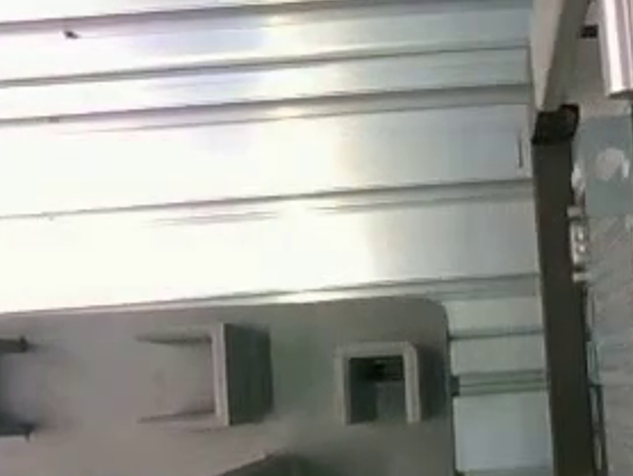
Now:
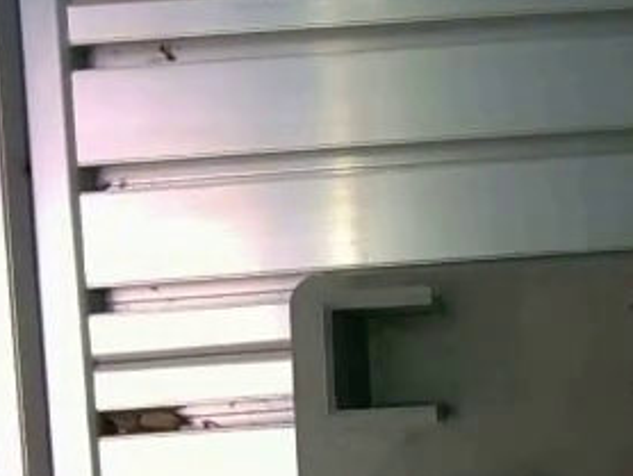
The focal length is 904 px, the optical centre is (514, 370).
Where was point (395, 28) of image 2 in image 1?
out of view
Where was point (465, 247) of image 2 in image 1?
[49, 298]
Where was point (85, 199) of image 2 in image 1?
out of view
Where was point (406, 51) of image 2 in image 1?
[2, 143]
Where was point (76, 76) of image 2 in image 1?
out of view
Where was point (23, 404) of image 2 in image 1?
out of view
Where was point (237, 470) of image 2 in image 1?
out of view
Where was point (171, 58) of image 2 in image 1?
out of view
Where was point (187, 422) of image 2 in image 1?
out of view
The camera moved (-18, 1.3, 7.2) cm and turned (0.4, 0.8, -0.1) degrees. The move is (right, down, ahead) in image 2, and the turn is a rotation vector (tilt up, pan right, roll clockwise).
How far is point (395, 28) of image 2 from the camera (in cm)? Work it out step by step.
Match in image 1: out of view, so can't triangulate
Depth by eye ≈ 29.3 cm
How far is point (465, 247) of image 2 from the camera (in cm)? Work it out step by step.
Match in image 1: (49, 298)
Lens distortion: small
With the camera's turn undone = (49, 298) rotated by (-0.4, -0.8, 0.1) degrees = (33, 303)
Shift in x = 33 - 465 = -432 px
Pixels from centre = 33 - 514 = -481 px
Depth = (focal length * move right - pixels from centre * move ahead) / shift = (904 * (-18) - (-481) * 7.2) / (-432) = (-16272 - (-3463.2)) / (-432) = -12808.8 / (-432) = 29.6 cm
